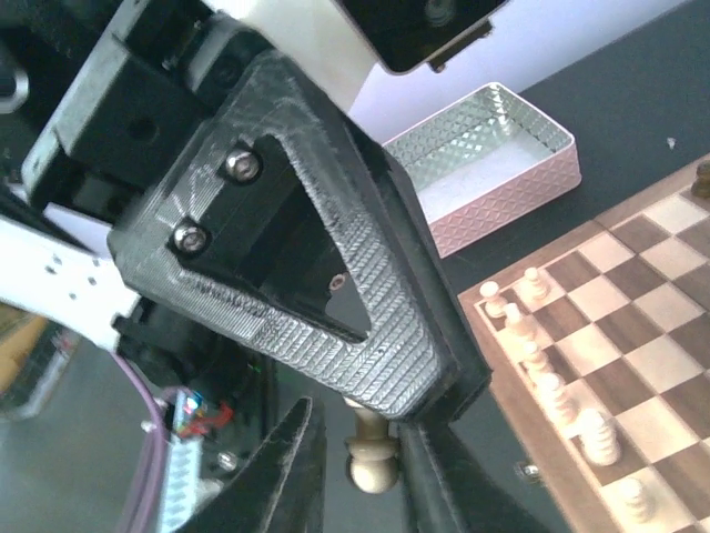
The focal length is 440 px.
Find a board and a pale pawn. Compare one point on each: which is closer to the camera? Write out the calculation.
Board: pixel (622, 319), depth ≈ 29.8 cm
Pale pawn: pixel (597, 433), depth ≈ 22.3 cm
Compare the depths: 22.3 < 29.8
Closer to the camera: pale pawn
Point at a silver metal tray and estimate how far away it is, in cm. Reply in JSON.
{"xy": [486, 160], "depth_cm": 50.4}
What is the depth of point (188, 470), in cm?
42.2
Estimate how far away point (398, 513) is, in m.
0.311
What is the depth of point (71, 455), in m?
0.524
